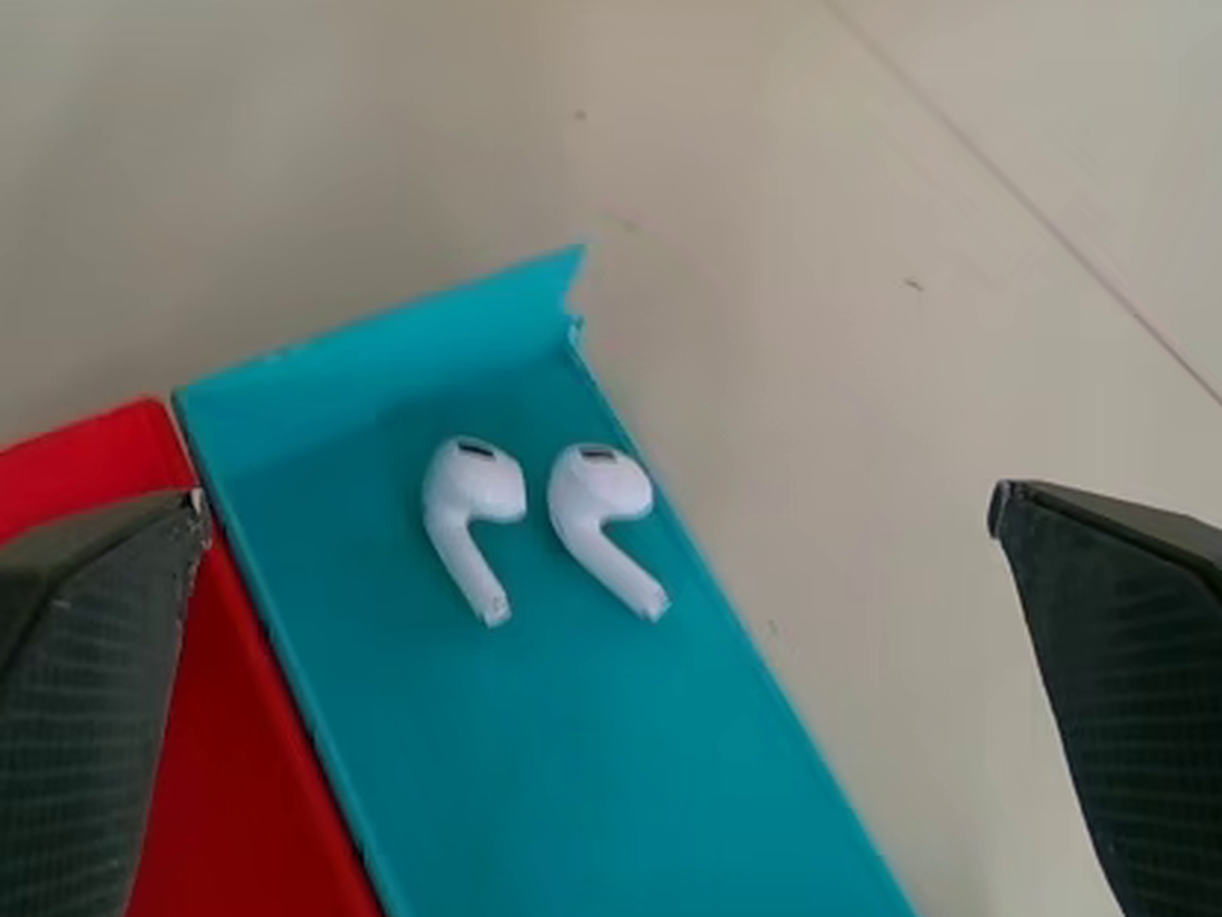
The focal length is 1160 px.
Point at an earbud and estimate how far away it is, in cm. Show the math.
Pixel: (477, 483)
Edges: (474, 439), (474, 609)
Span in pixels = 609 - 439 = 170 px
Real span ≈ 3.3 cm
Depth = focal length × real span / span in pixels = 1160 × 3.3 / 170 = 22.5 cm
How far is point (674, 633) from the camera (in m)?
0.224
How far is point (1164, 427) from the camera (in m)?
0.267
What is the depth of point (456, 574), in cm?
21.6
